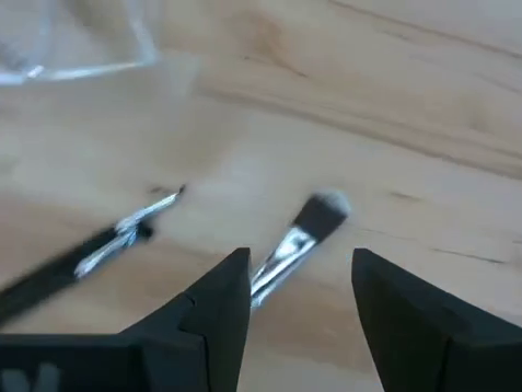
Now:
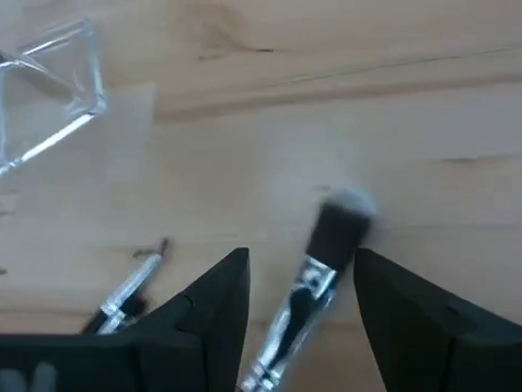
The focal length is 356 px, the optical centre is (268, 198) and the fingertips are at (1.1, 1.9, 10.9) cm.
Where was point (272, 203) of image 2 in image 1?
[273, 184]
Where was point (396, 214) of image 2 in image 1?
[360, 216]
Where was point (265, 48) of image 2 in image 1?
[300, 72]
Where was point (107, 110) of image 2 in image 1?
[152, 65]
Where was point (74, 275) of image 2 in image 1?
[89, 191]
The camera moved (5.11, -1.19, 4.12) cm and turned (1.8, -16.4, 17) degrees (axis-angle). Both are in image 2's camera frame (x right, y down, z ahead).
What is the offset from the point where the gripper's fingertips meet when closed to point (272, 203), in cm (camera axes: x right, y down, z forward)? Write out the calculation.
Match in image 1: (273, 184)
Lens distortion: small
Without the rotation = (273, 184) rotated by (-1.8, 16.4, -17) degrees = (374, 178)
Shift in x = 374 - 272 = 102 px
Pixels from centre = 374 - 268 = 106 px
Depth = (focal length · move right - pixels from centre · move ahead) / shift = (356 · 5.11 - 106 · 4.12) / 102 = (1819.16 - 436.72) / 102 = 1382.44 / 102 = 13.6 cm
Right of the camera = (x - centre x) · depth / focal length = (272 - 268) · 13.6 / 356 = 0.2 cm
Down from the camera = (y - centre y) · depth / focal length = (203 - 198) · 13.6 / 356 = 0.2 cm
Offset = (right, down, depth) - fingertips = (0.2, 0.2, 13.6) - (1.1, 1.9, 10.9) = (-0.9, -1.7, 2.7) cm
Between the fingers? no
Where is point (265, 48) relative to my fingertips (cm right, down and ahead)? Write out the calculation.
Match in image 1: (300, 72)
Lens distortion: small
Without the rotation = (300, 72) rotated by (-1.8, 16.4, -17) degrees = (366, 59)
Shift in x = 366 - 265 = 101 px
Pixels from centre = 366 - 268 = 98 px
Depth = (focal length · move right - pixels from centre · move ahead) / shift = (356 · 5.11 - 98 · 4.12) / 101 = (1819.16 - 403.76) / 101 = 1415.4 / 101 = 14.0 cm
Right of the camera = (x - centre x) · depth / focal length = (265 - 268) · 14.0 / 356 = -0.1 cm
Down from the camera = (y - centre y) · depth / focal length = (48 - 198) · 14.0 / 356 = -5.9 cm
Offset = (right, down, depth) - fingertips = (-0.1, -5.9, 14.0) - (1.1, 1.9, 10.9) = (-1.2, -7.8, 3.1) cm
Between the fingers? no
